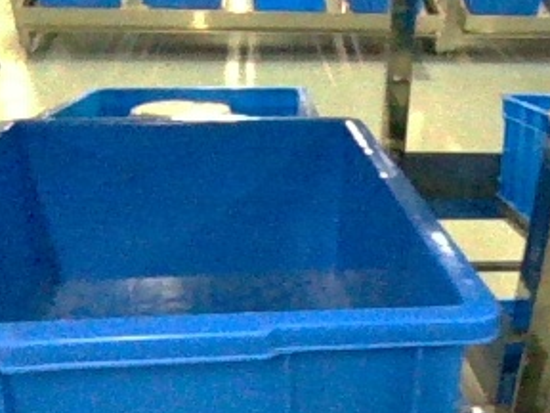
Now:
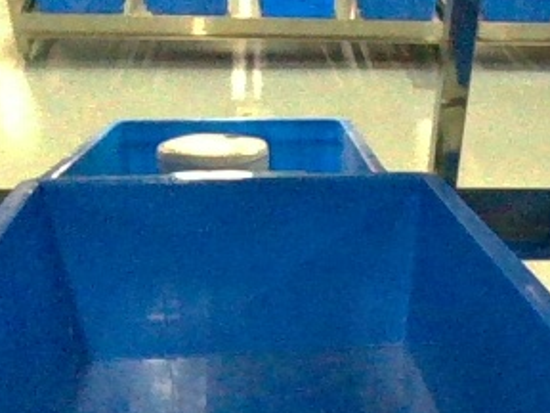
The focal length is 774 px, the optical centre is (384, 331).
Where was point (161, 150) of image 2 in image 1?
[134, 112]
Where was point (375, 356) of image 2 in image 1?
[306, 279]
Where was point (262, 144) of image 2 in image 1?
[226, 108]
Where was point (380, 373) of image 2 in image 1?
[310, 291]
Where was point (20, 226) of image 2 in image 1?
out of view
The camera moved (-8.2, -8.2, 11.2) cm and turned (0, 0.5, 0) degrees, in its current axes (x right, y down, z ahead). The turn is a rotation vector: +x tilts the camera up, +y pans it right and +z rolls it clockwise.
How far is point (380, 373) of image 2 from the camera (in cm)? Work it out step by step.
In image 1: (310, 291)
Lens distortion: small
With the camera's turn undone = (310, 291) rotated by (0, -0.5, 0) degrees = (303, 291)
Shift in y = 291 - 373 = -82 px
Pixels from centre = 291 - 331 = -40 px
Depth = (focal length * move down - pixels from centre * move ahead) / shift = (774 * (-8.2) - (-40) * 11.2) / (-82) = (-6346.8 - (-448)) / (-82) = -5898.8 / (-82) = 71.9 cm
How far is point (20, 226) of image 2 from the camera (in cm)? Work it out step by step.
In image 1: out of view, so can't triangulate
Depth by eye ≈ 57.2 cm
